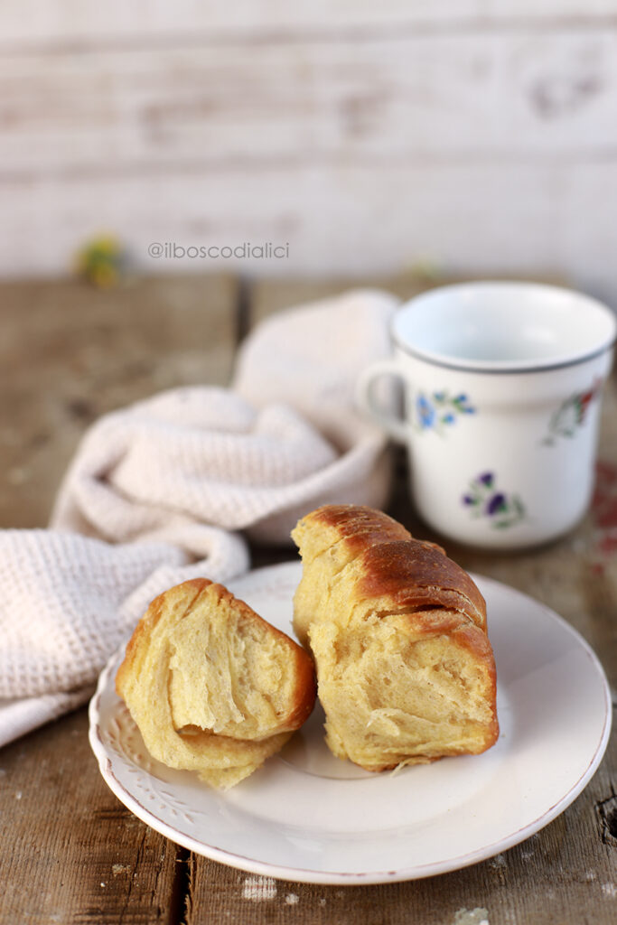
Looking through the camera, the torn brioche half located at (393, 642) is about 17.4 in away.
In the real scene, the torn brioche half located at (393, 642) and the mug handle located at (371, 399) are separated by 7.0 in, point to point.
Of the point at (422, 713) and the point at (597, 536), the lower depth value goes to the point at (422, 713).
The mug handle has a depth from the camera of 23.6 in.
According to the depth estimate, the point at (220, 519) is 22.0 in from the camera.
